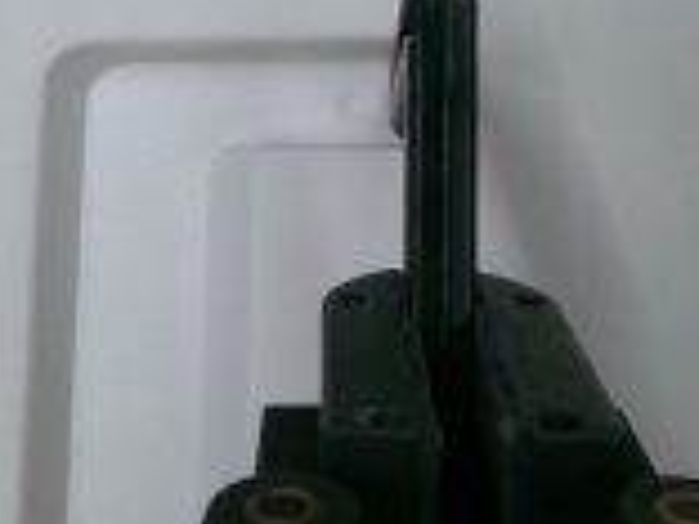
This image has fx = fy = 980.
For point <365, 436> and point <530, 154>, whose distance to the camera is larger?
Answer:
Point <530, 154>
Give the depth of point <262, 369> relative to the camera. Roughly is fine.
Answer:
About 13 centimeters
Camera-to-point <208, 463> range? Roughly is fine.
Answer:
About 13 centimeters
How far does point <275, 342> lie from the point of view of this shot? Roughly is fine.
Answer:
About 13 centimeters
